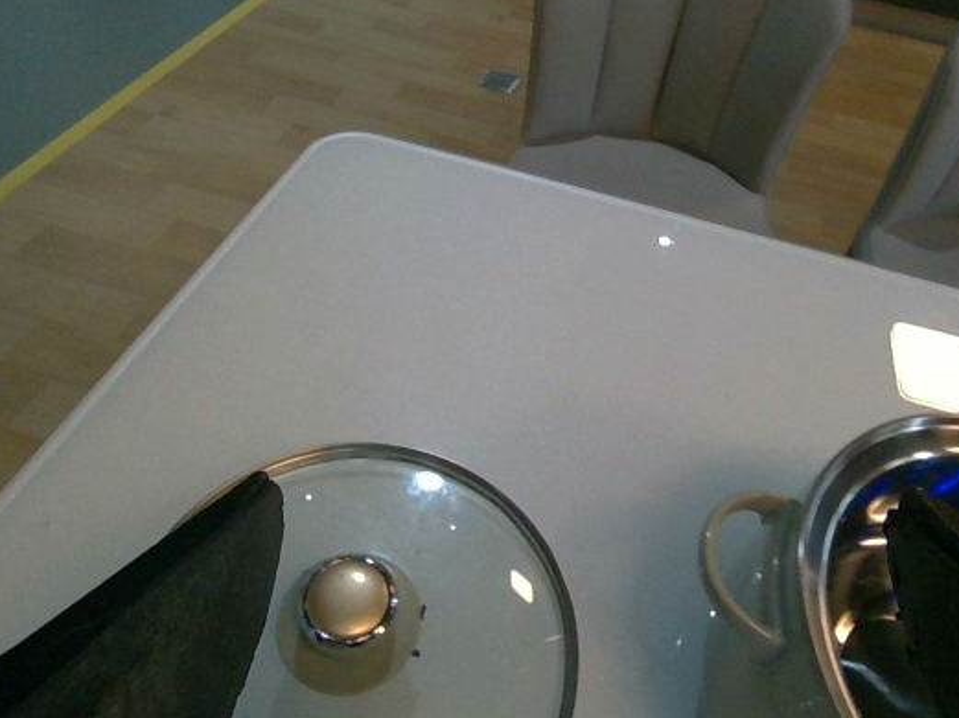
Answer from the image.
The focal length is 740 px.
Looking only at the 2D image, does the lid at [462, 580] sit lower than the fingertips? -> Yes.
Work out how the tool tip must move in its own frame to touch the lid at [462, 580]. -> Left: 1.5 in / down: 10.2 in / forward: 8.8 in.
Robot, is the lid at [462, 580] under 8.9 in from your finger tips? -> No.
